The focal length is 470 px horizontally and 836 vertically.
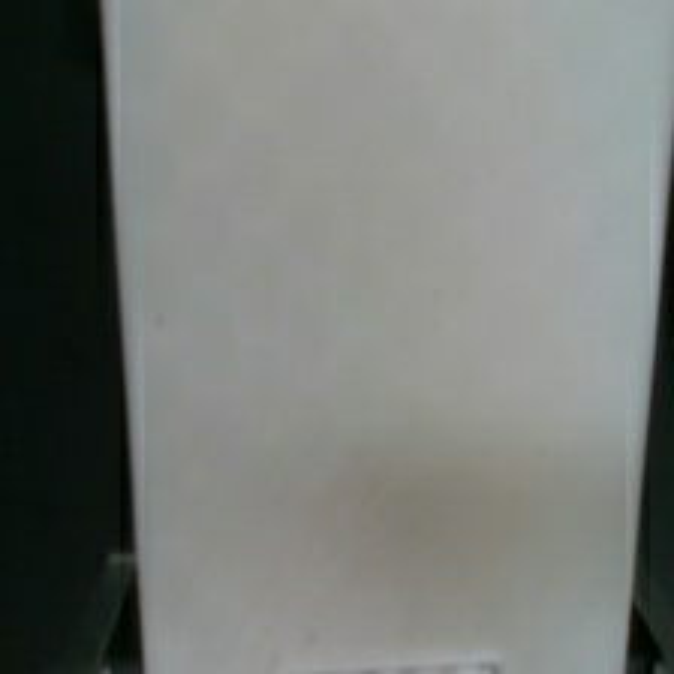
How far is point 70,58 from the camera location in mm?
195

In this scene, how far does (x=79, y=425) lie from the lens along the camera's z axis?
0.712ft

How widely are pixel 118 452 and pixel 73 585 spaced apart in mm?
45

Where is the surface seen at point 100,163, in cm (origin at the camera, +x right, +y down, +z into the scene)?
(-10.2, -4.0, 20.2)

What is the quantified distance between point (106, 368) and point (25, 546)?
65mm

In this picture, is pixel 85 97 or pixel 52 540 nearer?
pixel 85 97

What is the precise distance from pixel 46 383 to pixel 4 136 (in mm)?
61

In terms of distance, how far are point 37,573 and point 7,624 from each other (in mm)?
23

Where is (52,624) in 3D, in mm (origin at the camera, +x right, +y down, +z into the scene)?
(-140, 80, 230)

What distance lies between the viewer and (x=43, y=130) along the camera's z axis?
0.198 m

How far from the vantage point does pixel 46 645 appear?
231mm

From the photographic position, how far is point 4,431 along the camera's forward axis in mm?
215

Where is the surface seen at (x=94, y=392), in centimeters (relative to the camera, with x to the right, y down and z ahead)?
(-11.1, 1.5, 21.5)

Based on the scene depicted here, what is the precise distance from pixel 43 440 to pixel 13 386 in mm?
18

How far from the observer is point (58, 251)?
20.5 cm

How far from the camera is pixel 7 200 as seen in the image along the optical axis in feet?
0.659

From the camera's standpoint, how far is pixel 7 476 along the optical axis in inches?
8.58

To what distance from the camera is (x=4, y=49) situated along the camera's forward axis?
19.3 cm

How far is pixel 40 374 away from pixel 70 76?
7.5cm
